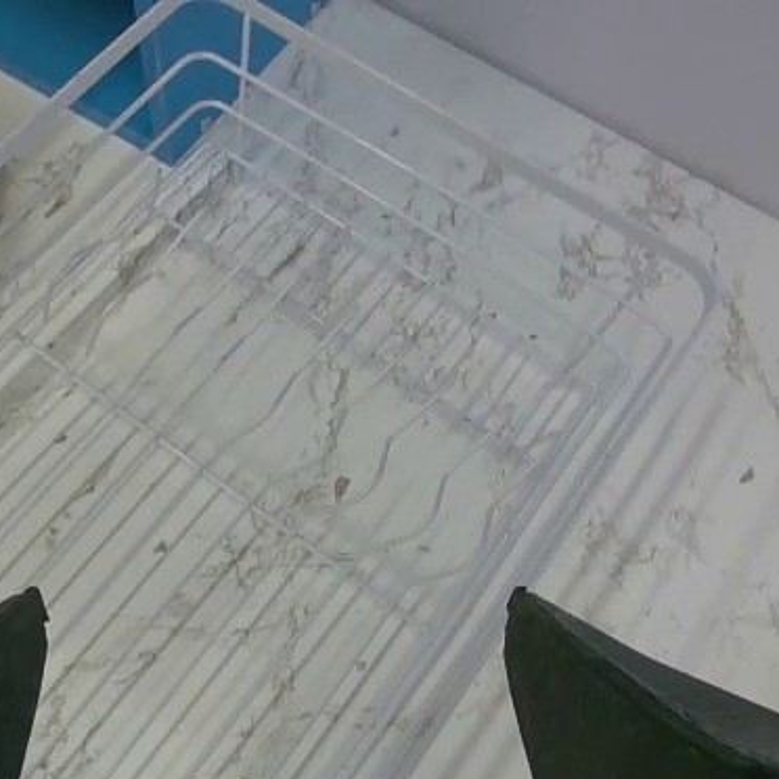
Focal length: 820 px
(1) Looking at this photo, what's the depth of the dish rack located at (246, 419)?
Solution: 457 millimetres
(2) How far do I shift left or right to line up with the dish rack located at (246, 419)?
Solution: 17 millimetres left
